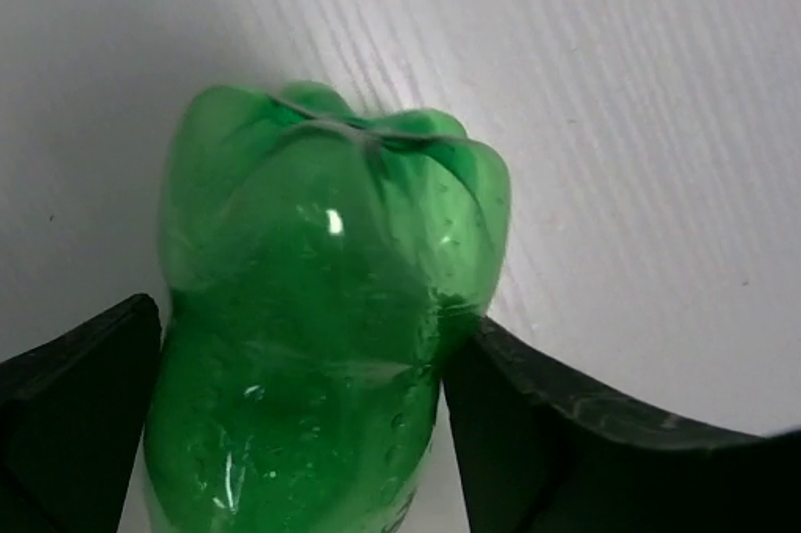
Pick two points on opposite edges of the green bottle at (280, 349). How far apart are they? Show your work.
True size ≈ 5.4 cm
Endpoints: (166, 342), (442, 361)
Size in pixels = √((442 − 166)² + (361 − 342)²) = 277 px
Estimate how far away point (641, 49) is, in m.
0.153
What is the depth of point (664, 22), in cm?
15.2
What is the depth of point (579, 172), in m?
0.158
